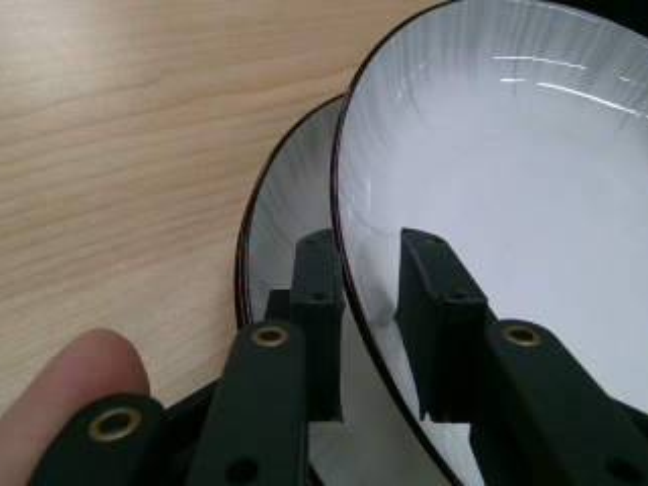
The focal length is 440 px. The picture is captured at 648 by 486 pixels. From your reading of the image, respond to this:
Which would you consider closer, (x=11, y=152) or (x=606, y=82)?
(x=11, y=152)

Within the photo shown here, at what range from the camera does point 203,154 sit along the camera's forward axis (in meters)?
0.176

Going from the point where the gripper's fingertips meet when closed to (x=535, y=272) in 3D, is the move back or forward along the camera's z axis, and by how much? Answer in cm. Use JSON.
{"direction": "forward", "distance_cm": 3.5}

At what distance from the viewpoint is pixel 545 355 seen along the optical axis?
64 mm

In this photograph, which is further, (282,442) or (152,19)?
(152,19)

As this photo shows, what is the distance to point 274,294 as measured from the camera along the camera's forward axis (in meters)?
0.089

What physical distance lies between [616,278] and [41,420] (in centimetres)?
17.5

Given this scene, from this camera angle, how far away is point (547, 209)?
6.44 inches

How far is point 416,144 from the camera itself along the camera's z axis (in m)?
0.154

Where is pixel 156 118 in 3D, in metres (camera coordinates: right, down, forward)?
(-0.068, -0.050, 0.179)

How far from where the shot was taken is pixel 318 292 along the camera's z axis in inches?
3.04

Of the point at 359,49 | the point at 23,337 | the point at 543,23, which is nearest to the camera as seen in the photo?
the point at 23,337

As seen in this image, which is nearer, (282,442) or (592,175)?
(282,442)

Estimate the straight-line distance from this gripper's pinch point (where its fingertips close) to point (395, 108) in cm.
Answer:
6.4

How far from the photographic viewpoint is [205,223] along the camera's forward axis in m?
0.160

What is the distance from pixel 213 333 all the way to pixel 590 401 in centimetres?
11.0

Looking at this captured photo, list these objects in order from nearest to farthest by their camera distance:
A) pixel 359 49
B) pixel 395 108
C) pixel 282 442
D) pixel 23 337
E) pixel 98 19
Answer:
pixel 282 442 < pixel 23 337 < pixel 395 108 < pixel 98 19 < pixel 359 49

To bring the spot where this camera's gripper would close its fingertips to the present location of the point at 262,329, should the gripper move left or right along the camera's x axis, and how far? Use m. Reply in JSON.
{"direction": "left", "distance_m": 0.021}

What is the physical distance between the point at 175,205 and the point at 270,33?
123 mm

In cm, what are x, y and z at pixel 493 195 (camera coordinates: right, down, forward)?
(6.2, -1.7, 16.0)

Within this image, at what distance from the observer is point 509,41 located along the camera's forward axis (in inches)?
6.64

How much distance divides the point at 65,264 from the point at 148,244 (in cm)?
2.5

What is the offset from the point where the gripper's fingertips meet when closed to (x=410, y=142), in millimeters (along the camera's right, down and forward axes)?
(19, -42, 39)

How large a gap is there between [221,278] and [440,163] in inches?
3.44

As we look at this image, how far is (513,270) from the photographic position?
145 mm

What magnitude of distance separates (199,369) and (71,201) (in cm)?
7.2

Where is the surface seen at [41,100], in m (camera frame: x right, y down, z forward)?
(-0.106, -0.054, 0.166)
